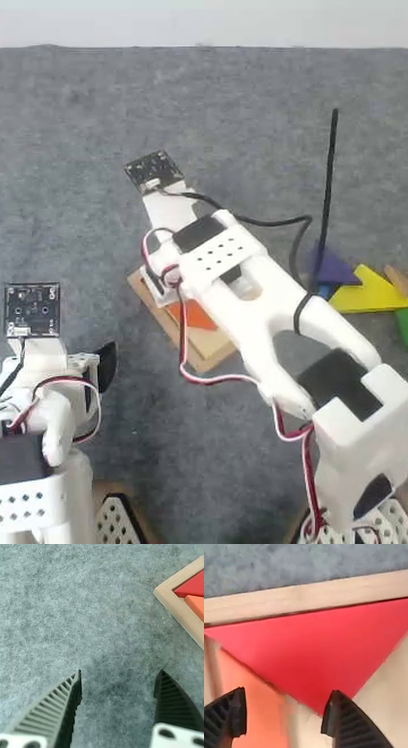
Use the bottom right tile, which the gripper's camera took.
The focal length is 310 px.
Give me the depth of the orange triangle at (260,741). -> It's roughly 145 mm from the lens.
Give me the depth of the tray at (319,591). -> Around 133 mm.
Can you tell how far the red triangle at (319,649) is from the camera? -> About 137 mm from the camera.
